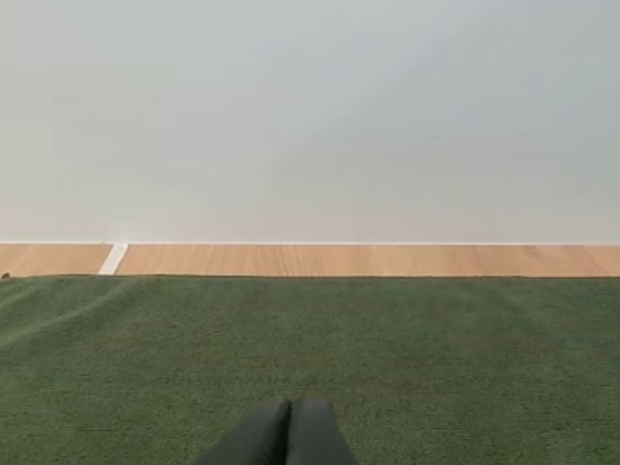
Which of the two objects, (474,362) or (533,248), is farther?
(533,248)

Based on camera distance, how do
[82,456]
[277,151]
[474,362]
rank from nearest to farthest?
[82,456] < [474,362] < [277,151]

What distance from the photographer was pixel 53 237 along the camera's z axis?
1.638 feet

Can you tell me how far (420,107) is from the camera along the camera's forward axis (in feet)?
1.463

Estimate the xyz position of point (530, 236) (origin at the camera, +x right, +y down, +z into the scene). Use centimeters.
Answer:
(18.6, 0.3, 49.3)

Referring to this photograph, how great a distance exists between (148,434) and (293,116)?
0.817 feet

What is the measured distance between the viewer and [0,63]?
438mm

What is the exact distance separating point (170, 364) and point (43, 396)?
6.8 centimetres

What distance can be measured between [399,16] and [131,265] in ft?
0.876

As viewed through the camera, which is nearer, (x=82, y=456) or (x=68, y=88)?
(x=82, y=456)

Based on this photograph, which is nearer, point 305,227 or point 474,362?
point 474,362

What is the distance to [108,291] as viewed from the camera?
0.427 meters

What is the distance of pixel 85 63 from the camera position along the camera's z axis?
436mm

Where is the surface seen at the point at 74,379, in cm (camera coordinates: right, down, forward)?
(-13.2, 8.3, 34.3)

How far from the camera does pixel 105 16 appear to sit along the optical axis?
1.385 ft

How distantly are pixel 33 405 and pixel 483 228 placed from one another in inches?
13.76

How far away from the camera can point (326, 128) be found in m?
0.455

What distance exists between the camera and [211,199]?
482 mm

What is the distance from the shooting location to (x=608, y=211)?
0.482 m

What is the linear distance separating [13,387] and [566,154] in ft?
1.356

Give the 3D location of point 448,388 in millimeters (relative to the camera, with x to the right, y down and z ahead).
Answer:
(79, 89, 331)

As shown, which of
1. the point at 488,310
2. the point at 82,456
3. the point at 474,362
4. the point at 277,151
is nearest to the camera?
the point at 82,456

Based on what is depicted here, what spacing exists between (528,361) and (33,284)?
342 millimetres
